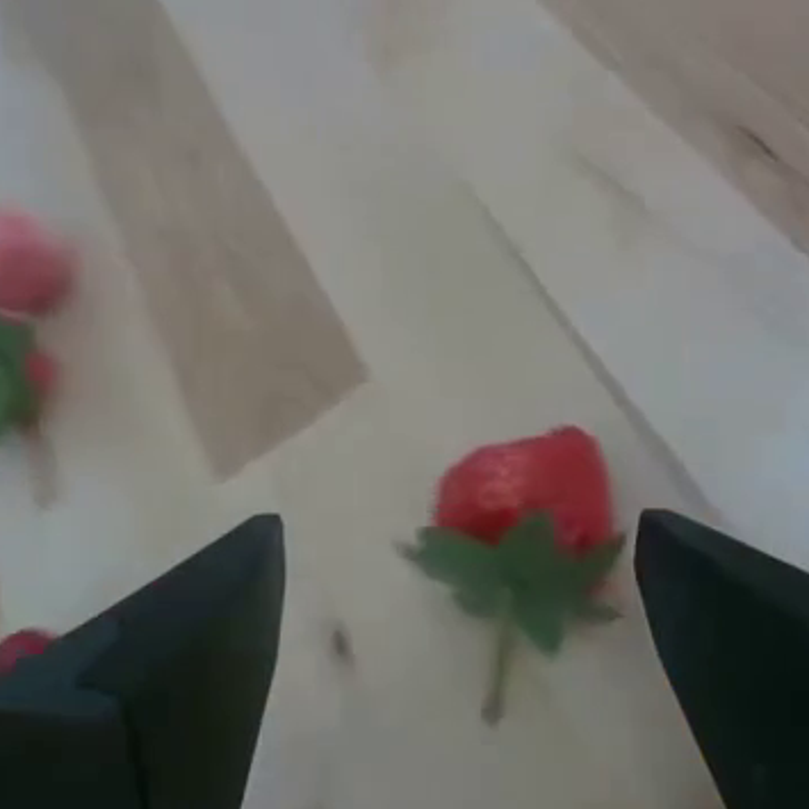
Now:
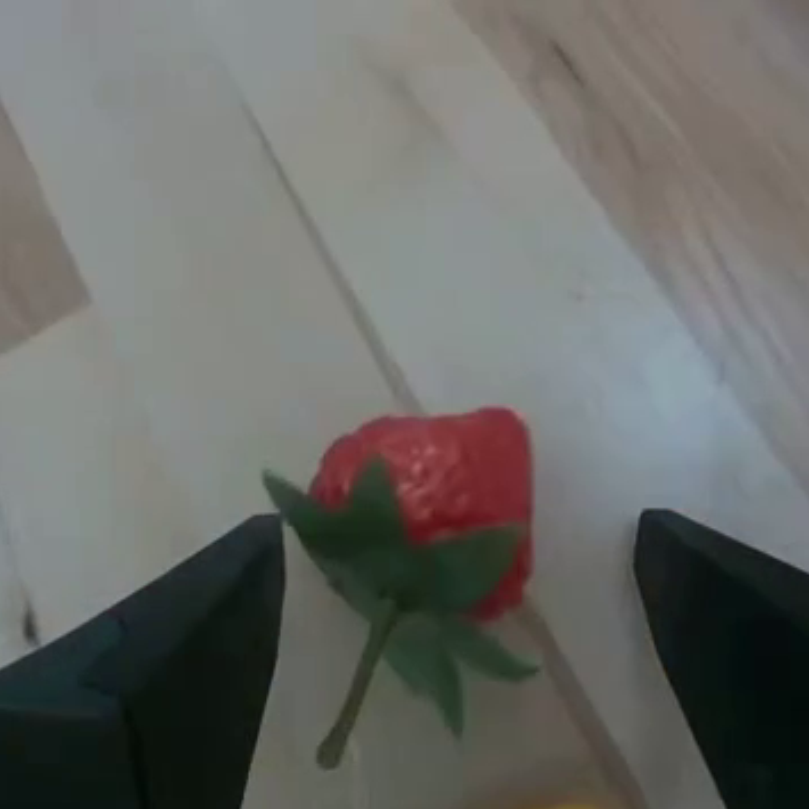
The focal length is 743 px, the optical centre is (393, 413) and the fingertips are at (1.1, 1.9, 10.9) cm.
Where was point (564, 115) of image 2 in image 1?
[761, 184]
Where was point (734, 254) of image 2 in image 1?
out of view
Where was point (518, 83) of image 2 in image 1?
[715, 164]
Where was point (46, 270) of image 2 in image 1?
[334, 358]
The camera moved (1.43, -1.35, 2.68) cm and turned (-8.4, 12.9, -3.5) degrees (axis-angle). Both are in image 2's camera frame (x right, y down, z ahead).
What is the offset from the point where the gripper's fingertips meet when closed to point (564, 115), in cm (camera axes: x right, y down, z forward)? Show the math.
Match in image 1: (761, 184)
Lens distortion: small
Corrected for the turn = (761, 184) rotated by (8.4, -12.9, 3.5) degrees = (600, 101)
Disparity in x = 600 - 564 = 36 px
Pixels from centre = 600 - 393 = 207 px
Depth = (focal length * move right - pixels from centre * move ahead) / disparity = (743 * 1.43 - 207 * 2.68) / 36 = (1062.49 - 554.76) / 36 = 507.73 / 36 = 14.1 cm
Right of the camera = (x - centre x) * depth / focal length = (564 - 393) * 14.1 / 743 = 3.2 cm
Down from the camera = (y - centre y) * depth / focal length = (115 - 413) * 14.1 / 743 = -5.7 cm
Offset = (right, down, depth) - fingertips = (3.2, -5.7, 14.1) - (1.1, 1.9, 10.9) = (2.1, -7.6, 3.2) cm
If I closed now, would that point be between the fingertips? no
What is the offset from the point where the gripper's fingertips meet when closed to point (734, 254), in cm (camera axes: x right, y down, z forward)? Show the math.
Match in image 1: out of view, so can't triangulate
Depth by eye: about 12.1 cm
Right of the camera = (x - centre x) * depth / focal length = (734 - 393) * 12.1 / 743 = 5.6 cm
Down from the camera = (y - centre y) * depth / focal length = (254 - 413) * 12.1 / 743 = -2.6 cm
Offset = (right, down, depth) - fingertips = (5.6, -2.6, 12.1) - (1.1, 1.9, 10.9) = (4.5, -4.5, 1.2) cm
If I closed now, would that point be between the fingertips? no
